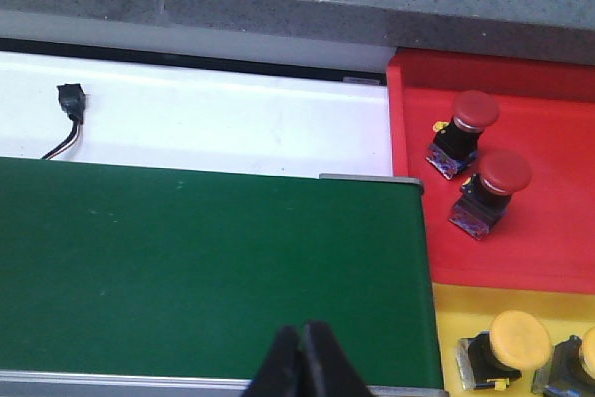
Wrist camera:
If you covered the left half of this photo with your hand, would most of the yellow button at <519, 339> still be visible?
Yes.
If you stood behind the camera looking the way it points, which hand would be on the side of the red tray at <557, 242>: left or right?
Right.
